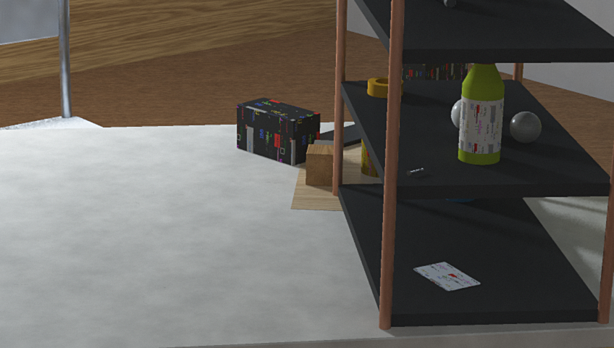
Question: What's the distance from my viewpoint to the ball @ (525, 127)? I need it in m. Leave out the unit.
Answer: 1.84

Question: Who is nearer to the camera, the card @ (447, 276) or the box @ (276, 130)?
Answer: card

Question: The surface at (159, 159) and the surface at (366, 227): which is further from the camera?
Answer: surface at (159, 159)

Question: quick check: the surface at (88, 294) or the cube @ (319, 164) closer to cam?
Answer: surface at (88, 294)

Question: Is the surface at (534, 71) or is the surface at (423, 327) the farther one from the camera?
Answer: surface at (534, 71)

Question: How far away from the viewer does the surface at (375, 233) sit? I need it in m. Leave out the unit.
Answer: 2.00

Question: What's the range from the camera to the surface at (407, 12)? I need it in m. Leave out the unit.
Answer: 1.82

